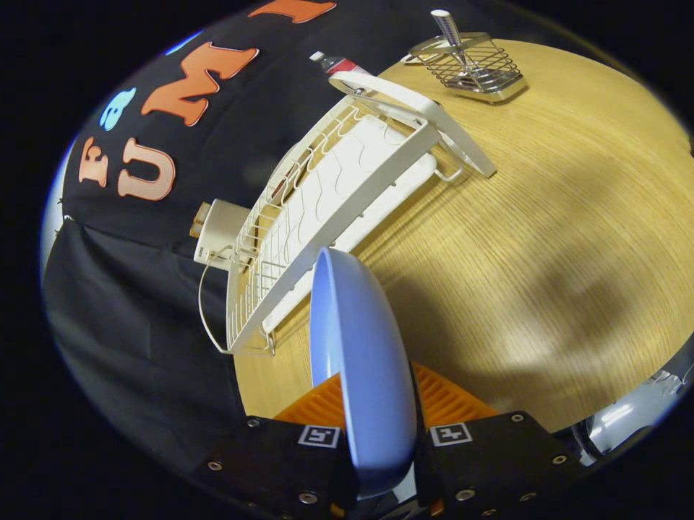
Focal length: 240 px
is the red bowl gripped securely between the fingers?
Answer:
the bowl is blue, not red
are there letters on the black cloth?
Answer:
yes, several colored ones
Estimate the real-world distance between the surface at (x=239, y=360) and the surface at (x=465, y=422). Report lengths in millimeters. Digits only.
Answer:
551
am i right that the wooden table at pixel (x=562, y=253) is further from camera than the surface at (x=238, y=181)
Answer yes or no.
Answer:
No.
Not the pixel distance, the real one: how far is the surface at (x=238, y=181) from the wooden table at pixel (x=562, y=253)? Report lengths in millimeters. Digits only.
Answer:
884
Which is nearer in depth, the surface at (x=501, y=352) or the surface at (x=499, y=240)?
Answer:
surface at (x=501, y=352)
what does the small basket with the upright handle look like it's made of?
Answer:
It looks like shiny metal wire.
